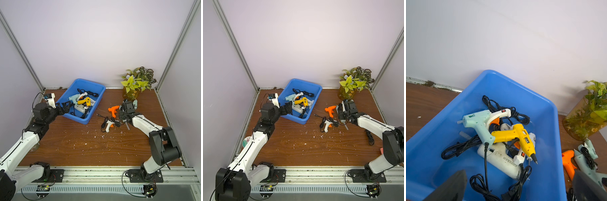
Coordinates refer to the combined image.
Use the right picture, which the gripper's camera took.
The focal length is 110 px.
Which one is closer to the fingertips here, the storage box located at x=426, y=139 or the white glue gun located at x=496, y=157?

the storage box

